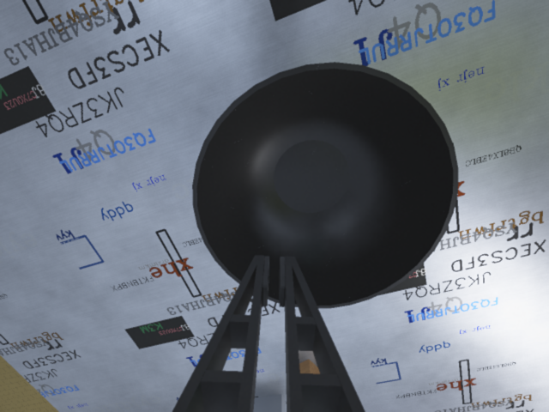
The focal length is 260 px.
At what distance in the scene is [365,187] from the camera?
228 millimetres

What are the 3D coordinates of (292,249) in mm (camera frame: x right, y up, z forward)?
(17, -40, 238)

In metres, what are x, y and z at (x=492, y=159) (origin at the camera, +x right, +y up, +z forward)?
(0.188, 0.040, 0.224)

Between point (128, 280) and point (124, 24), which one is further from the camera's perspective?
point (128, 280)

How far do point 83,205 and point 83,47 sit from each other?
0.14 m

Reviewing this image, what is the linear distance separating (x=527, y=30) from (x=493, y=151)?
0.09 meters

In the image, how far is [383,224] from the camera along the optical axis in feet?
0.72

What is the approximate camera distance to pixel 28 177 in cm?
24.5

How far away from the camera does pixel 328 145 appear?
0.22 meters

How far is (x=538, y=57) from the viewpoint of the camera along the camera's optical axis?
194 mm

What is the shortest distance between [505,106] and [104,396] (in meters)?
0.58

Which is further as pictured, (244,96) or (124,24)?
(124,24)

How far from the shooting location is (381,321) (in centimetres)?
30.0

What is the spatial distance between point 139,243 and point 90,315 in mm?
130

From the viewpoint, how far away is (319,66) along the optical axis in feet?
0.45

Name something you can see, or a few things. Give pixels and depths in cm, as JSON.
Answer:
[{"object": "bowl", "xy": [327, 181], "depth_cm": 23.3}, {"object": "block", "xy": [269, 403], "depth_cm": 35.0}]

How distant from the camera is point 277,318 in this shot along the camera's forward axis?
303 mm

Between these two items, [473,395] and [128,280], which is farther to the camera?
[473,395]
